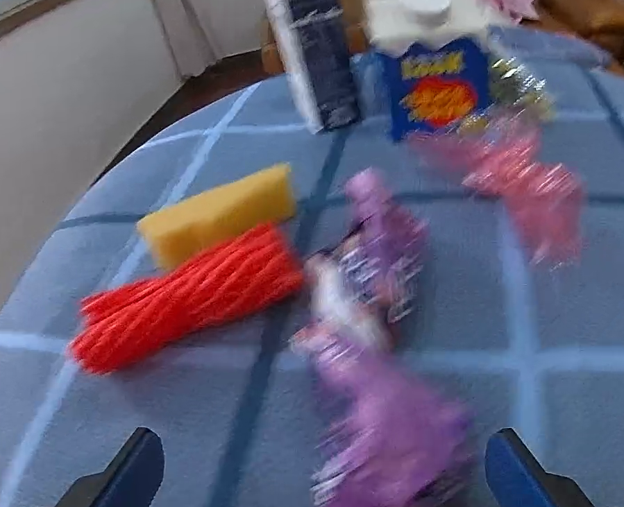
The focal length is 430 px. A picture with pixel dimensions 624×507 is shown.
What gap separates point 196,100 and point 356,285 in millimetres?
2433

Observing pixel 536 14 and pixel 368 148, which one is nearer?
pixel 368 148

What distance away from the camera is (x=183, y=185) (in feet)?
0.97

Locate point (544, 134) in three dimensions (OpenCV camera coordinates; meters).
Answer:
(0.158, -0.088, 0.258)

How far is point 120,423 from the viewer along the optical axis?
163 mm

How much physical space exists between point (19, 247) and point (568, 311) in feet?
5.10

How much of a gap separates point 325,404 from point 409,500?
6.0cm

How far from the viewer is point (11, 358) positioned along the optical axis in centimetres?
20.4

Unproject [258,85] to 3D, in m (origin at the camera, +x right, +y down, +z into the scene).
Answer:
(-0.052, -0.167, 0.399)

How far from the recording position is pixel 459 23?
22.7 cm

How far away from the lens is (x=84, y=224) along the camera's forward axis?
0.29m

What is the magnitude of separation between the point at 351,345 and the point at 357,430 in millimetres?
31

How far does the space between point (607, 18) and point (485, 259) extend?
5.472ft

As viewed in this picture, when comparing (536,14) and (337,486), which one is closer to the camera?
(337,486)

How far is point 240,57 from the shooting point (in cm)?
238.7

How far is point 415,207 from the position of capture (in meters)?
0.23

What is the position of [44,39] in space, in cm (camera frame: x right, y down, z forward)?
(-103.4, -88.6, 128.7)

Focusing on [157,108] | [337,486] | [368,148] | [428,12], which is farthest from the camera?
[157,108]

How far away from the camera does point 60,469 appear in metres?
0.15

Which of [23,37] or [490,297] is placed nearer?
[490,297]

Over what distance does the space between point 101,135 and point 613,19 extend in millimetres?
2122

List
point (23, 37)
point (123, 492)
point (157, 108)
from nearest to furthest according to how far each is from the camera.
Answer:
point (123, 492) → point (23, 37) → point (157, 108)

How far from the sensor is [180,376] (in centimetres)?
17.8
